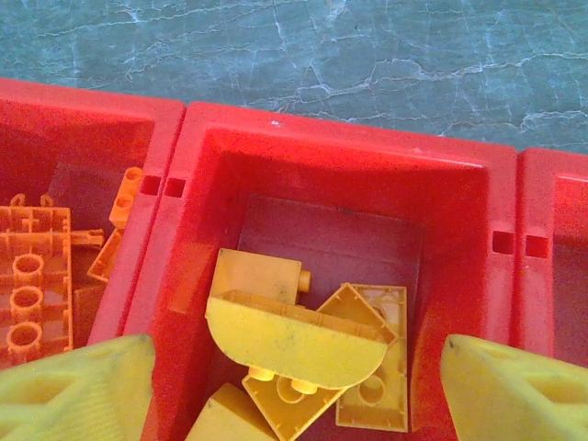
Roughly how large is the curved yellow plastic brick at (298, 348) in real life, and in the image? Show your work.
Real size ~ 5.8 cm
Opposite edges: (208, 324), (374, 369)
Size in the image = sqrt((374 - 208)**2 + (369 - 324)**2) = 172 px
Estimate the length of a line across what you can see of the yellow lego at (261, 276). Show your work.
Real size ~ 4.3 cm
Opposite edges: (215, 271), (309, 282)
Size in the image = sqrt((309 - 215)**2 + (282 - 271)**2) = 95 px
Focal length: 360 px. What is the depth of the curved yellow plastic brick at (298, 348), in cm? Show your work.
Distance from the camera = focal length * real size / size in the image = 360 * 5.8 / 172 = 12.1 cm
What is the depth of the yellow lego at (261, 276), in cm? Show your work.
Distance from the camera = focal length * real size / size in the image = 360 * 4.3 / 95 = 16.3 cm
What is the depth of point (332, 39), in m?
0.230
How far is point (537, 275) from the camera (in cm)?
11.0
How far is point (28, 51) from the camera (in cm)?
24.3
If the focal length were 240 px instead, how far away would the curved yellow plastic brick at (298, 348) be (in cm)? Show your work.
Distance from the camera = focal length * real size / size in the image = 240 * 5.8 / 172 = 8.1 cm
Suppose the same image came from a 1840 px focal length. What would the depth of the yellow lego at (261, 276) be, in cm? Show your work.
Distance from the camera = focal length * real size / size in the image = 1840 * 4.3 / 95 = 83.3 cm
